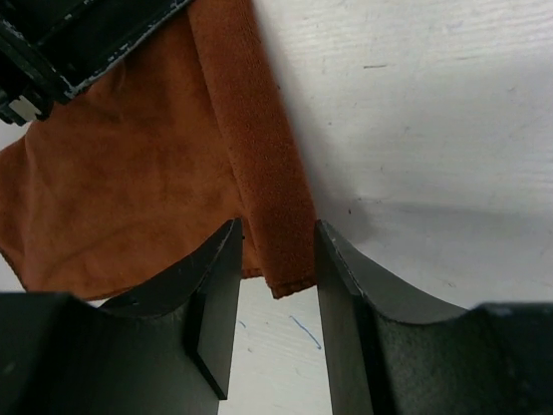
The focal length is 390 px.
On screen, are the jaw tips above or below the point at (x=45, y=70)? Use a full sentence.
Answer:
The jaw tips appear below the point at (x=45, y=70) in the image.
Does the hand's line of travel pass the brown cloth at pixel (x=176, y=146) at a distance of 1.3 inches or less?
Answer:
No.
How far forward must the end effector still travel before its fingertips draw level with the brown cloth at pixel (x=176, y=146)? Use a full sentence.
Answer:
The brown cloth at pixel (x=176, y=146) lies ahead of the gripper tips, along the gripper axis, by 0.067 meters.
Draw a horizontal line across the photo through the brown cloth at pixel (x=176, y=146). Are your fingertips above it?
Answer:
No.
